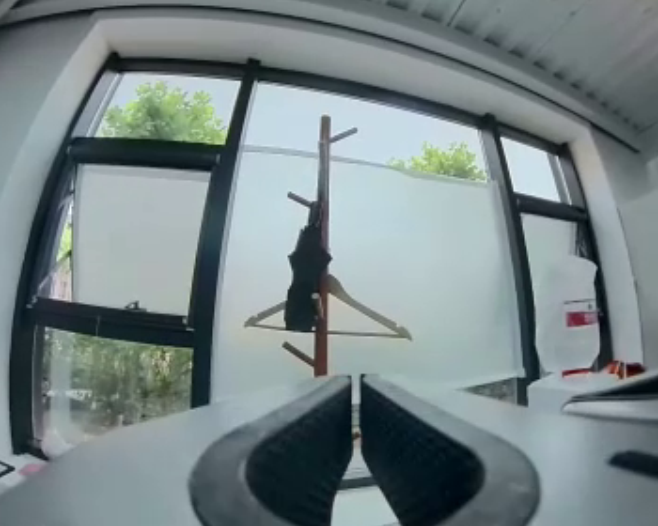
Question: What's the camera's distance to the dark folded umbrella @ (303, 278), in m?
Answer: Approx. 0.64 meters

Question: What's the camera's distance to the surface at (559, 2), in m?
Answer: Approx. 0.96 meters

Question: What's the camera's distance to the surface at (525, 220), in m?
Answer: Approx. 1.66 meters

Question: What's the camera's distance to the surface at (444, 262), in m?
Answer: Approx. 1.48 meters

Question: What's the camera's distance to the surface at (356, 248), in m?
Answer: Approx. 1.40 meters

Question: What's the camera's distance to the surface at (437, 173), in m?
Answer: Approx. 1.61 meters

